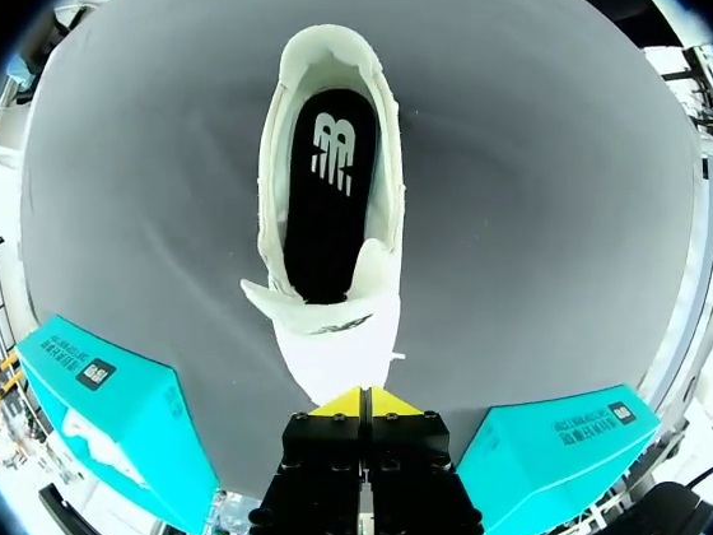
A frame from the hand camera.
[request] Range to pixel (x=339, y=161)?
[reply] That's 17.7 centimeters.
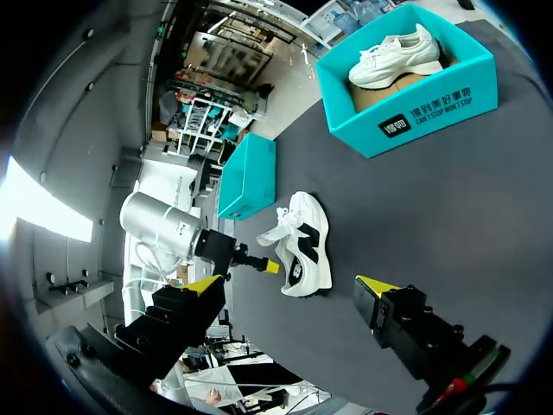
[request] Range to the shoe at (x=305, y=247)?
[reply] That's 42.6 centimeters.
